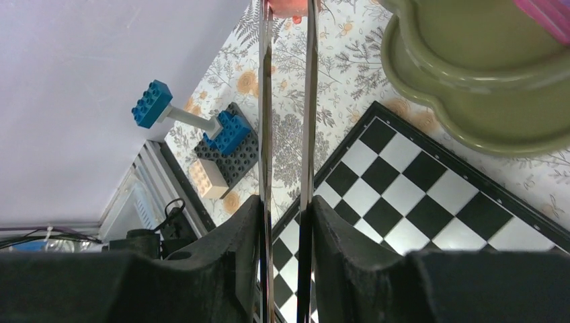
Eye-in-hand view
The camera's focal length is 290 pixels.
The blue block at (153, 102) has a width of 34 millimeters.
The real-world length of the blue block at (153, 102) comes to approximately 69 millimeters.
